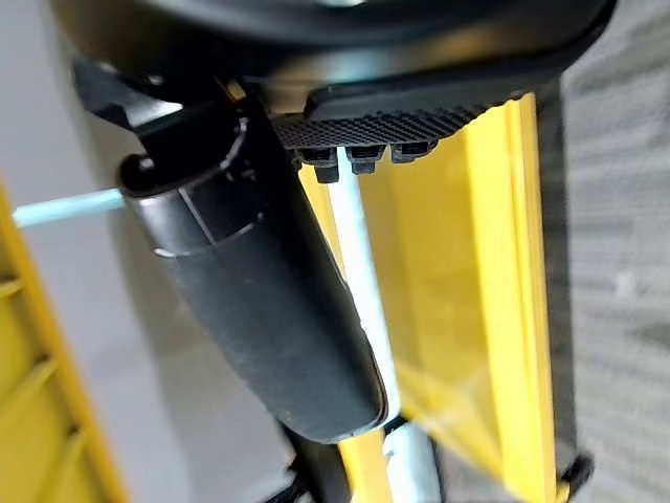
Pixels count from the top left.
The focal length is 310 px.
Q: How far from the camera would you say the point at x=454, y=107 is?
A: Somewhere near 0.063 m.
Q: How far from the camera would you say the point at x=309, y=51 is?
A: Somewhere near 0.049 m.
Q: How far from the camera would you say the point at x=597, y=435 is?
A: Somewhere near 0.730 m.
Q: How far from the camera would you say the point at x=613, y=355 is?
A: Somewhere near 0.658 m.
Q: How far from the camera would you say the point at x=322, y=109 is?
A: Somewhere near 0.065 m.
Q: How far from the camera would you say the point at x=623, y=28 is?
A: Somewhere near 0.502 m.
